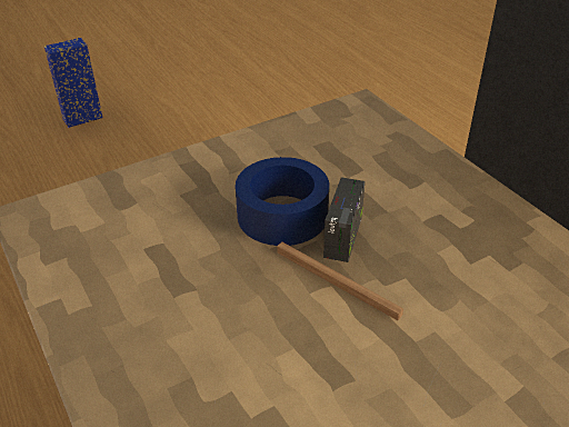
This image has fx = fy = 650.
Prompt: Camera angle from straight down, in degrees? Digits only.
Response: 50

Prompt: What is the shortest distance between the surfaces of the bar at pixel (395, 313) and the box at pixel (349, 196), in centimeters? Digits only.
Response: 1.7

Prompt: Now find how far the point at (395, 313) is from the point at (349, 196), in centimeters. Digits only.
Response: 14.5

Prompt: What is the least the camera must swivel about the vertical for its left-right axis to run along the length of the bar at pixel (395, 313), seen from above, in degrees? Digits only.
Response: 39

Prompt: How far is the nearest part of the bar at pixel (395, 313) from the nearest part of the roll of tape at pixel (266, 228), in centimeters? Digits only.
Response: 0.4

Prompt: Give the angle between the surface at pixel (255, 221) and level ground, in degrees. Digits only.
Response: 90

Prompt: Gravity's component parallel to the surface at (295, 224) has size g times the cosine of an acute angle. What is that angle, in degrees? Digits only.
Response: 0

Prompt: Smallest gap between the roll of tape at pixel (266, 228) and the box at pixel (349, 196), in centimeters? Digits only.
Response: 1.0

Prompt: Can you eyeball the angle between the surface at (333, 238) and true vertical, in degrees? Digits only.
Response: 0

